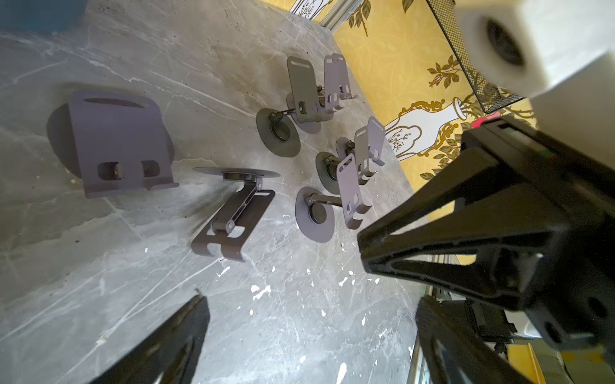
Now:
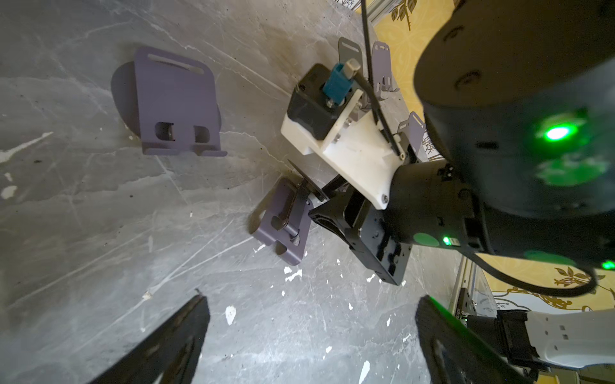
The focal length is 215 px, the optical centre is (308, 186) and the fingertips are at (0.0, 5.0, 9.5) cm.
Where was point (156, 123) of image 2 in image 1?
[98, 164]
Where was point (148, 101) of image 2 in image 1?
[86, 145]
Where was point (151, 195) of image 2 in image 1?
[99, 237]
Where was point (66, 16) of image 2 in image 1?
out of view
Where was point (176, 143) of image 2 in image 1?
[123, 181]
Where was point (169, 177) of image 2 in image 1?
[119, 215]
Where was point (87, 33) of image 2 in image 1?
[16, 79]
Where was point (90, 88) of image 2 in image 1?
[22, 136]
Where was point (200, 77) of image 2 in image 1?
[143, 112]
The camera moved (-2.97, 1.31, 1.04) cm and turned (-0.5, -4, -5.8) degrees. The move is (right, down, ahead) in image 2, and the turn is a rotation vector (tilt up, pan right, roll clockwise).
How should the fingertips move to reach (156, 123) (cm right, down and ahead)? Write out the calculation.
Match in image 1: (98, 164)
Lens distortion: small
Without the rotation = (98, 164) rotated by (0.5, 4, 5.8) degrees = (128, 144)
Parallax in x = 128 - 156 = -28 px
Pixels from centre = 128 - 308 = -180 px
Depth = (focal length * move right - pixels from centre * move ahead) / parallax = (215 * (-2.97) - (-180) * 1.04) / (-28) = (-638.55 - (-187.2)) / (-28) = -451.35 / (-28) = 16.1 cm
Right of the camera ~ -11.5 cm
Down from the camera ~ -4.5 cm
Offset = (right, down, depth) - fingertips = (-11.5, -4.5, 16.1) - (0.0, 5.0, 9.5) = (-11.5, -9.5, 6.6) cm
If I closed now, would that point be between the fingertips? no
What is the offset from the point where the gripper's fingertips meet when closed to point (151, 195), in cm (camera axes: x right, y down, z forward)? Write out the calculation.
Match in image 1: (99, 237)
Lens distortion: small
Without the rotation = (99, 237) rotated by (0.5, 4, 5.8) degrees = (123, 213)
Parallax in x = 123 - 151 = -28 px
Pixels from centre = 123 - 308 = -185 px
Depth = (focal length * move right - pixels from centre * move ahead) / parallax = (215 * (-2.97) - (-185) * 1.04) / (-28) = (-638.55 - (-192.4)) / (-28) = -446.15 / (-28) = 15.9 cm
Right of the camera = (x - centre x) * depth / focal length = (151 - 308) * 15.9 / 215 = -11.6 cm
Down from the camera = (y - centre y) * depth / focal length = (195 - 186) * 15.9 / 215 = 0.7 cm
Offset = (right, down, depth) - fingertips = (-11.6, 0.7, 15.9) - (0.0, 5.0, 9.5) = (-11.6, -4.3, 6.4) cm
If I closed now, would that point be between the fingertips? no
